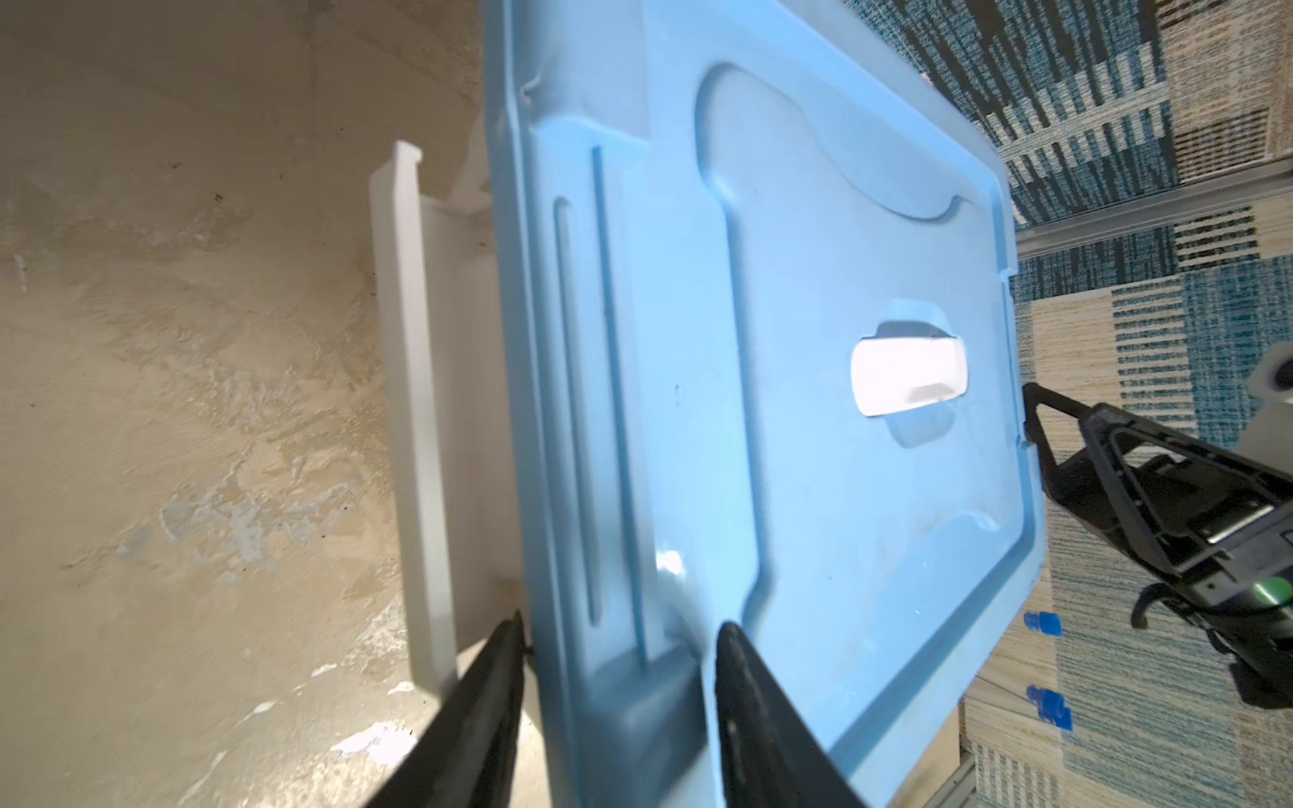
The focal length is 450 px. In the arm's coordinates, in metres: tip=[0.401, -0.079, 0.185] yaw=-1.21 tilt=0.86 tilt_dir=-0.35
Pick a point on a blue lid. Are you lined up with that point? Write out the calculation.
Blue lid: pixel (751, 203)
Where the gripper would land if lowered straight down: (616, 651)
Error right in the picture: about 0.043 m
Error up in the picture: about 0.105 m
Picture right, in the arm's axes = (cos(yaw), sin(yaw)) = (cos(-1.21), sin(-1.21)) = (0.353, -0.936)
Picture up, in the arm's axes = (-sin(yaw), cos(yaw)) = (0.936, 0.353)
Move = error right * picture right + error up * picture up = 0.043 * (0.353, -0.936) + 0.105 * (0.936, 0.353) = (0.113, -0.003) m
New position = tip + move = (0.401, -0.079) + (0.113, -0.003) = (0.514, -0.082) m
Distance to move = sqrt(0.113^2 + (-0.003)^2) = 0.113 m
Lined up (within 0.02 m)? 0.113 >= 0.02, so no
